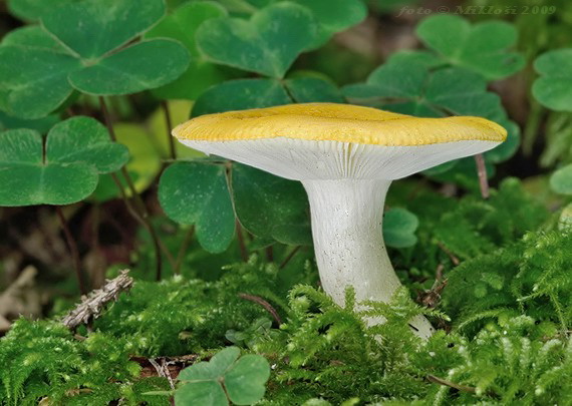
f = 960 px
1. how far is it the spot at pixel x=473, y=304 to the heart-shaped leaf at x=133, y=69
7.9 centimeters
2. From the camera, how far is the heart-shaped leaf at x=133, y=69?
18.9 centimeters
3. Depth estimate for the russula mushroom at x=344, y=175, please.
16.5 centimeters
